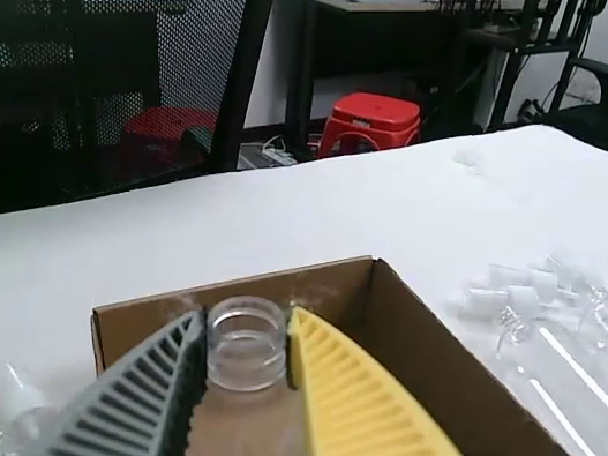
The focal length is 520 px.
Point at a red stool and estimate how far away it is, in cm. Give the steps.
Position in the image: (381, 120)
Edges: (324, 127), (419, 114)
Span in pixels = sqrt((419 - 324)**2 + (127 - 114)**2) = 96 px
Real span ~ 34.8 cm
Depth = focal length * real span / span in pixels = 520 * 34.8 / 96 = 188.5 cm
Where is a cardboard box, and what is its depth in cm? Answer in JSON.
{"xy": [358, 293], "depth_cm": 29.2}
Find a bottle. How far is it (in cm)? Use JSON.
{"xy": [248, 434], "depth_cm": 26.2}
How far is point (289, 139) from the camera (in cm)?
282.8
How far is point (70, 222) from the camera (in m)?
0.431
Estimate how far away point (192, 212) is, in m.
0.454
